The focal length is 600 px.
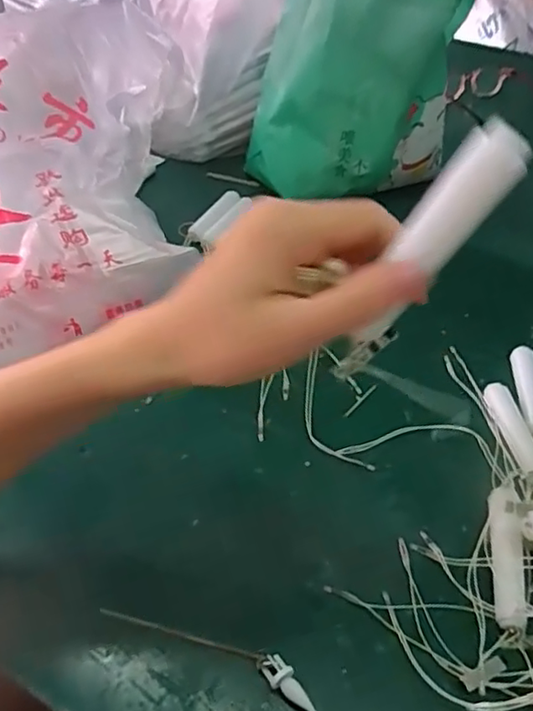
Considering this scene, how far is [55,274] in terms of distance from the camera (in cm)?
46.4

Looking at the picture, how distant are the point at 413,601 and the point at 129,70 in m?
0.476

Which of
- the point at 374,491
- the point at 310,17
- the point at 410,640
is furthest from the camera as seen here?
the point at 310,17

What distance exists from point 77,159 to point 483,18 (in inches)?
70.74

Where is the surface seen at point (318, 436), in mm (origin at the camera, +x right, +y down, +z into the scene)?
(40, 66, 459)

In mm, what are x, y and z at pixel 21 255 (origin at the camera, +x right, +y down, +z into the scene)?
(-191, -74, 469)

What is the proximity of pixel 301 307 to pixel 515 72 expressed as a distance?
2.904 feet

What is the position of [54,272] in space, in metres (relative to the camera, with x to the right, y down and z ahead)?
(-0.163, -0.060, 0.465)

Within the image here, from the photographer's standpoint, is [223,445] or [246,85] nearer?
[223,445]

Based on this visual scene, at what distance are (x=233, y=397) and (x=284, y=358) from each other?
25.5cm

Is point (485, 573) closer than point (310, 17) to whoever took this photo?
Yes

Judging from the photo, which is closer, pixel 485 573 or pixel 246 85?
pixel 485 573

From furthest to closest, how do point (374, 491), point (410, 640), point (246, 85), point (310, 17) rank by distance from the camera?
point (246, 85)
point (310, 17)
point (374, 491)
point (410, 640)

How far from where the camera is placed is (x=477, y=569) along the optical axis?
1.197 feet

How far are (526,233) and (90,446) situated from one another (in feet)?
1.696

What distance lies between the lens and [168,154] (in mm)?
779

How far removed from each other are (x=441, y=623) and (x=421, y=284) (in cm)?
23.5

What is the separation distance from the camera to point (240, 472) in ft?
1.429

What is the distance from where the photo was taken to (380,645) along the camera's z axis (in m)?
0.341

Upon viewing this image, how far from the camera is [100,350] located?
0.261 meters

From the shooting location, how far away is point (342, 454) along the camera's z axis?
448 millimetres

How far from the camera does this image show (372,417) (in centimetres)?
47.6

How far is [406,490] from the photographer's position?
0.425 m
